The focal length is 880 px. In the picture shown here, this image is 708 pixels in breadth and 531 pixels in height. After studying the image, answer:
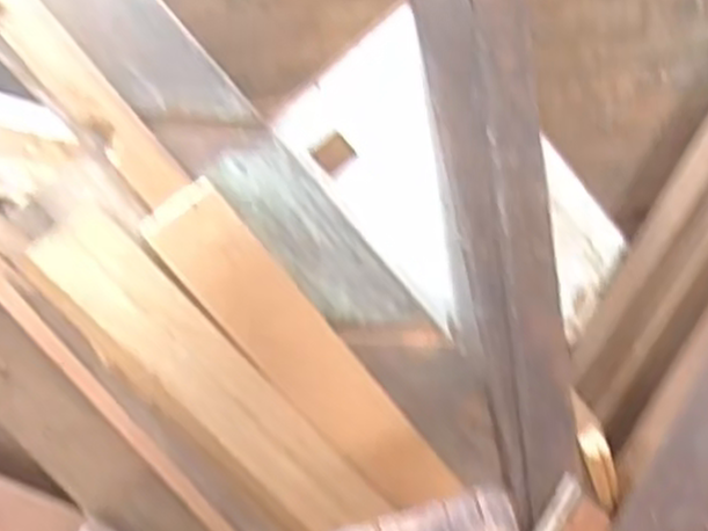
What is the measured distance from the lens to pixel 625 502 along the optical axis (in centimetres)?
139.4

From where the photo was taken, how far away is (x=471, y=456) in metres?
1.421

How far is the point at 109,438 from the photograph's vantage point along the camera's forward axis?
43.95 inches

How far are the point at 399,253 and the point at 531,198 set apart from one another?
0.885 feet

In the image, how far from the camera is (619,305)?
1512 millimetres

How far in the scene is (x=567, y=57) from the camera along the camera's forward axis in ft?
4.775

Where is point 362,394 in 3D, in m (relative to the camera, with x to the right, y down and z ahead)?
(0.015, 0.179, 1.250)

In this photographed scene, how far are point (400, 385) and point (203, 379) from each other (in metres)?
0.355

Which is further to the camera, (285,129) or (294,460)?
(285,129)

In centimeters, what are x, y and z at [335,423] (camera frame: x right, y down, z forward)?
(-2.1, 21.6, 124.2)

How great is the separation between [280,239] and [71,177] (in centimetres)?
28.7

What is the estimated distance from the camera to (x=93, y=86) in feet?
3.851

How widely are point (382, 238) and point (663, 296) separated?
18.78 inches

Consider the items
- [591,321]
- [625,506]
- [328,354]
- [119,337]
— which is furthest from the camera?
[591,321]

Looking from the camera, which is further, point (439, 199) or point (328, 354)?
point (439, 199)

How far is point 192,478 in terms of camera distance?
113.7 centimetres

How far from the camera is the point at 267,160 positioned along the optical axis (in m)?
1.281

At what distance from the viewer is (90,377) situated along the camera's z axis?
1107 millimetres

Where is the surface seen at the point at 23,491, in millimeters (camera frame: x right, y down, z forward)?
(-354, 245, 1055)

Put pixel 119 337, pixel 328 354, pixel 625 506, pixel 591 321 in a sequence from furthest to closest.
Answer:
pixel 591 321, pixel 625 506, pixel 328 354, pixel 119 337

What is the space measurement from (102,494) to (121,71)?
52.3 cm

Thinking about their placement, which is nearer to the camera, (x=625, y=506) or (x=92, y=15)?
(x=92, y=15)

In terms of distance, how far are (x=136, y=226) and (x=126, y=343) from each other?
156mm
